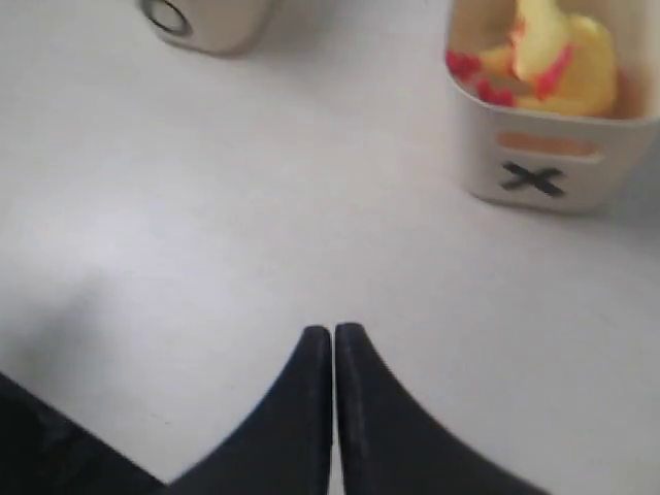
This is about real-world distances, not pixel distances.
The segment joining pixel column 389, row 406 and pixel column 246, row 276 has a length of 44.2cm.
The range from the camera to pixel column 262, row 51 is 65.0cm.
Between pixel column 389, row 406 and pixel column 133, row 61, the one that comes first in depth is pixel column 389, row 406.
